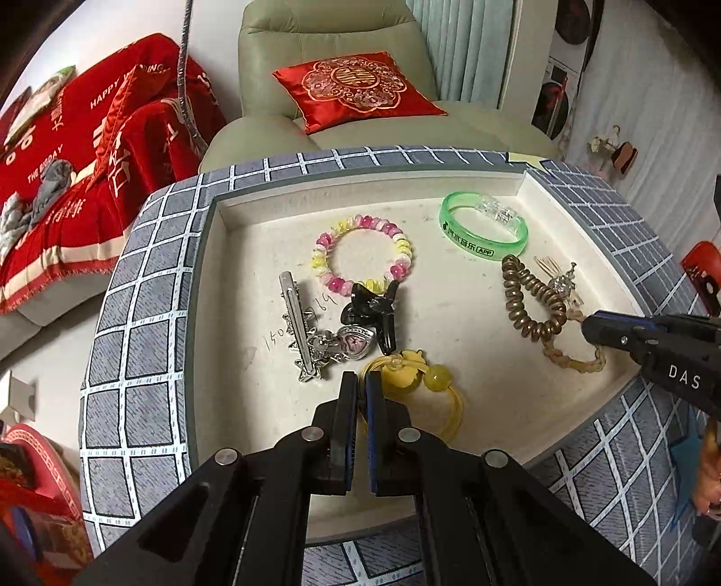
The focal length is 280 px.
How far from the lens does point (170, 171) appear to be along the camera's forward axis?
50.8cm

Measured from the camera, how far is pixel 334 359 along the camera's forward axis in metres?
0.138

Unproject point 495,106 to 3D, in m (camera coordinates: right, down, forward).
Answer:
(0.547, -0.841, 0.833)

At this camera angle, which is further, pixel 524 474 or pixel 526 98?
pixel 526 98

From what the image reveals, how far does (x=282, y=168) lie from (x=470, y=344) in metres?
0.253

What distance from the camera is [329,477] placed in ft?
0.212

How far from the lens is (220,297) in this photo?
0.502ft

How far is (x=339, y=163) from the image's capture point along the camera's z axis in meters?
0.272

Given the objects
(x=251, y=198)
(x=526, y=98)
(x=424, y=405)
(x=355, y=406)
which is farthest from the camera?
(x=526, y=98)

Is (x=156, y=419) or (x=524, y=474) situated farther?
(x=156, y=419)

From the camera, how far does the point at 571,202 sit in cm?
26.8

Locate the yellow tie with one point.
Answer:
[419,374]

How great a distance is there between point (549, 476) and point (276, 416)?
0.146 meters

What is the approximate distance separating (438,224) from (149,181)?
27.31 inches

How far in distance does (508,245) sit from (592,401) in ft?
0.398

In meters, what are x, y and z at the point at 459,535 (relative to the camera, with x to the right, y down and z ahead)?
(0.020, 0.047, 0.041)

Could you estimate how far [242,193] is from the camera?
0.179m

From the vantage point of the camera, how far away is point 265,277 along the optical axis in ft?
0.554
